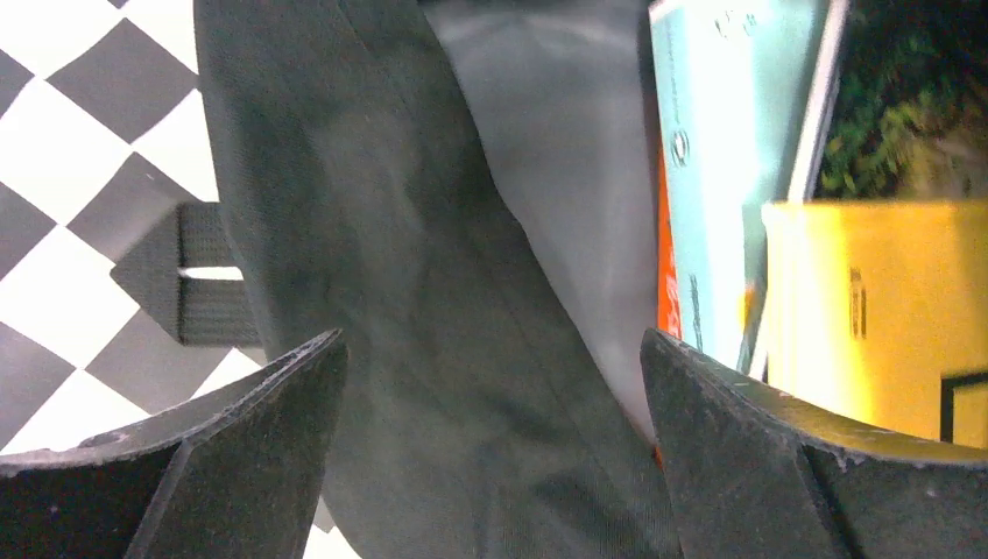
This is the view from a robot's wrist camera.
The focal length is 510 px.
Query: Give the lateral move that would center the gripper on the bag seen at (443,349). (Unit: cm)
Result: 2.2 cm to the left.
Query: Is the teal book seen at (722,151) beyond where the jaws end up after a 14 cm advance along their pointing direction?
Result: No.
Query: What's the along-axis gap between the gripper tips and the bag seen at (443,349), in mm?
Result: About 30 mm.
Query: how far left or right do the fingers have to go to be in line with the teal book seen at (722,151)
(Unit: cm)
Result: 7.5 cm to the right.
